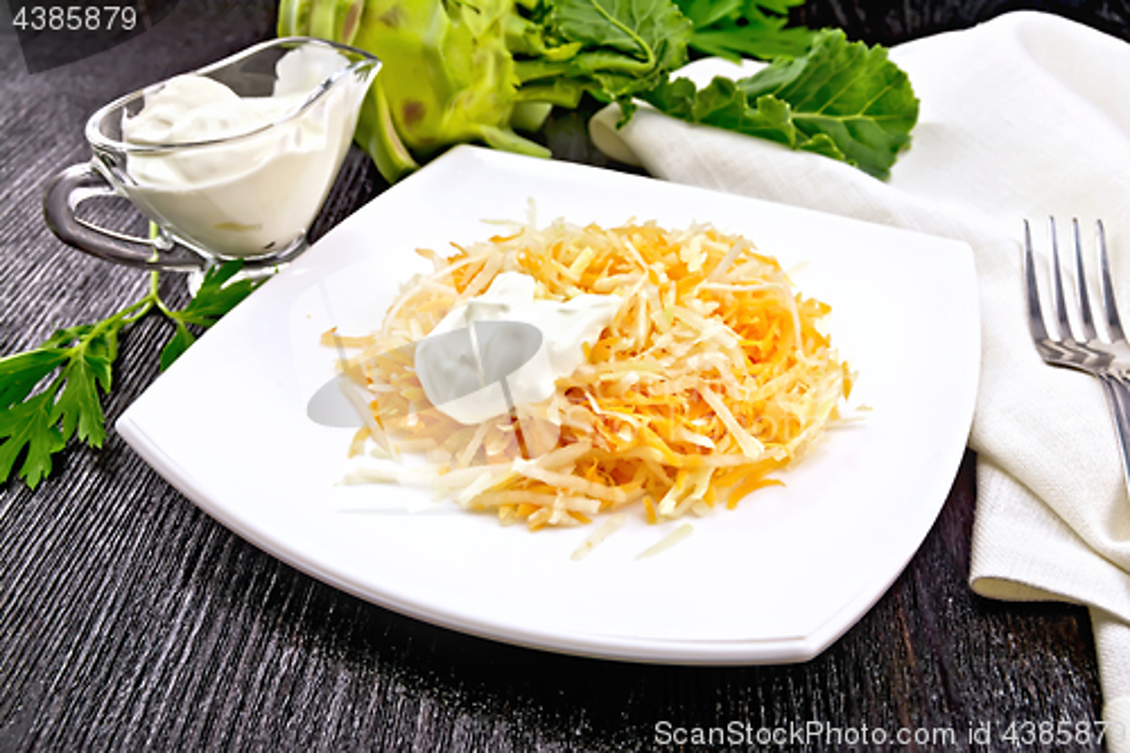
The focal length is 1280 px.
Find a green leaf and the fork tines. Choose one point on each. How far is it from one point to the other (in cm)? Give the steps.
Green leaf: at (812, 102), depth ~ 52.9 cm
Fork tines: at (1079, 288), depth ~ 43.2 cm
Gap in the image plane ~ 10.9 cm
Depth gap = 52.9 - 43.2 = 9.7 cm
Total distance = sqrt(gap in the image plane**2 + depth gap**2) = sqrt(10.9**2 + 9.7**2) = 14.6 cm
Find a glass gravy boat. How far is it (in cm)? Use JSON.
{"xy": [222, 161], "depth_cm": 42.5}
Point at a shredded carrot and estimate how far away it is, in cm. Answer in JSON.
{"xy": [636, 383], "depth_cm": 37.6}
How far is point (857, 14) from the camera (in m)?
0.671
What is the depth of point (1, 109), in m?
0.627
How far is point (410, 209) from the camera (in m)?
0.473
